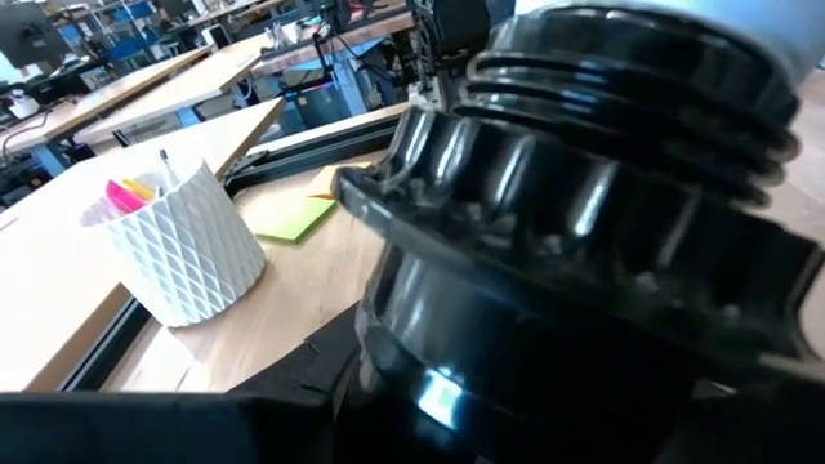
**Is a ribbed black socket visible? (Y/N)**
Y

